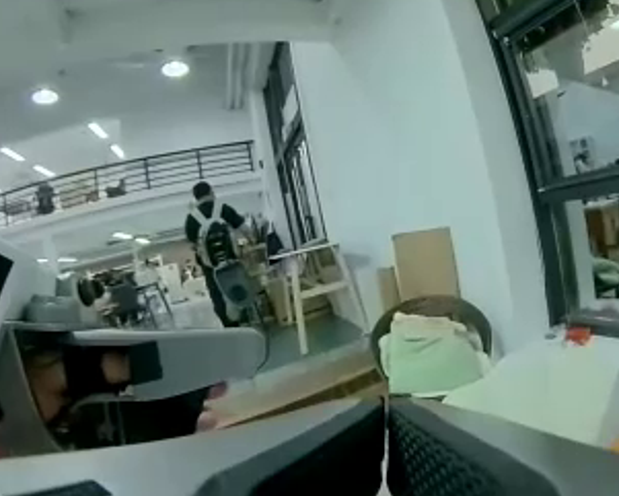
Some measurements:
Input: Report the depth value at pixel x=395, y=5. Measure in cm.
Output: 139.4 centimetres
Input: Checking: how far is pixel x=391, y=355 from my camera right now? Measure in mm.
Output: 1262 millimetres
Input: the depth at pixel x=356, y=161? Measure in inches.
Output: 92.1 inches
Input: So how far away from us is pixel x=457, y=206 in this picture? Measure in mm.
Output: 1346 millimetres
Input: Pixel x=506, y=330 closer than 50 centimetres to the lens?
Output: no
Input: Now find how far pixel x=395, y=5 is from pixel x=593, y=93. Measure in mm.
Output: 1143 millimetres
